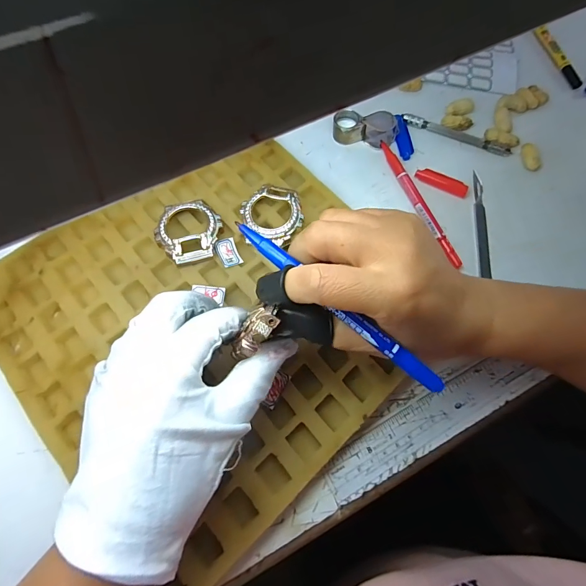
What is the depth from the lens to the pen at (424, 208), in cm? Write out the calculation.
Opposite edges: (381, 143), (458, 269)
Physical size across the view ≈ 12.7 cm
Size in pixels = √((458 − 381)² + (269 − 143)²) = 148 px
Focal length ≈ 360 px
Distance from the camera = focal length × physical size ÷ size in pixels = 360 × 12.7 ÷ 148 = 30.9 cm
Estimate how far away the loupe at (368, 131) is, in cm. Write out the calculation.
Opposite edges: (332, 127), (397, 130)
Physical size across the view ≈ 6.0 cm
Size in pixels = √((397 − 332)² + (130 − 127)²) = 65 px
Distance from the camera = focal length × physical size ÷ size in pixels = 360 × 6.0 ÷ 65 = 33.2 cm
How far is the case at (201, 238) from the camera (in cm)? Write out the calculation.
Opposite edges: (155, 228), (221, 228)
Physical size across the view ≈ 5.1 cm
Size in pixels = 221 − 155 = 66 px
Distance from the camera = focal length × physical size ÷ size in pixels = 360 × 5.1 ÷ 66 = 27.8 cm
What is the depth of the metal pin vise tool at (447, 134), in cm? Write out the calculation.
Opposite edges: (396, 115), (511, 153)
Physical size across the view ≈ 11.5 cm
Size in pixels = √((511 − 396)² + (153 − 115)²) = 121 px
Distance from the camera = focal length × physical size ÷ size in pixels = 360 × 11.5 ÷ 121 = 34.2 cm
